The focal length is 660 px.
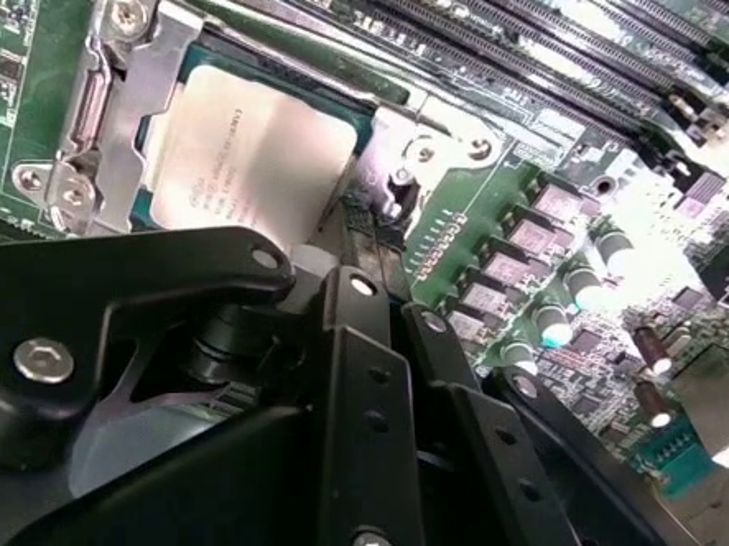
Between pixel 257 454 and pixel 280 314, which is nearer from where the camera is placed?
pixel 257 454

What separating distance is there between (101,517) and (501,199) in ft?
0.408

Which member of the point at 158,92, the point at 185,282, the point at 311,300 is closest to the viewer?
the point at 185,282

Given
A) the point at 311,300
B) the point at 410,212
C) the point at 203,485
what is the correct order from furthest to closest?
the point at 410,212 → the point at 311,300 → the point at 203,485

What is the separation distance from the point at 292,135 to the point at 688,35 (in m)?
0.083

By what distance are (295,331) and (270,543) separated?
47 millimetres

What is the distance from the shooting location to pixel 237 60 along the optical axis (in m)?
0.135

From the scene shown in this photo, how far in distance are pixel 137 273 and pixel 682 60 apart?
11.8 centimetres

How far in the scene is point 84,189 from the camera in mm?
150

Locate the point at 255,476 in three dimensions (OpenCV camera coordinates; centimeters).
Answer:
(-1.3, 2.3, 7.4)

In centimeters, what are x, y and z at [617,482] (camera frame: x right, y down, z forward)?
(3.9, 3.3, 10.4)

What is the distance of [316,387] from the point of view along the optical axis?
0.089 meters

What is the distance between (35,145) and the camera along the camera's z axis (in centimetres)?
15.1

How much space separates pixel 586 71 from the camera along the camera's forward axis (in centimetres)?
14.2

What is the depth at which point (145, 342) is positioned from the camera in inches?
3.77

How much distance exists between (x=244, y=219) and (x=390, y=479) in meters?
0.094

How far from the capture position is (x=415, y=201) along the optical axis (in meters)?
0.157

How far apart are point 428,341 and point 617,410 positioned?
0.372 ft

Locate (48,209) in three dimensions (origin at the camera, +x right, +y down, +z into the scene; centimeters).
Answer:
(-7.9, -1.6, 15.8)

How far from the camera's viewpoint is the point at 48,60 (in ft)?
0.456

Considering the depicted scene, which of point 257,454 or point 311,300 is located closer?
point 257,454

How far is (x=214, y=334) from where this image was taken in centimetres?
10.5

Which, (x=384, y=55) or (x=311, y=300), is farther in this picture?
(x=384, y=55)
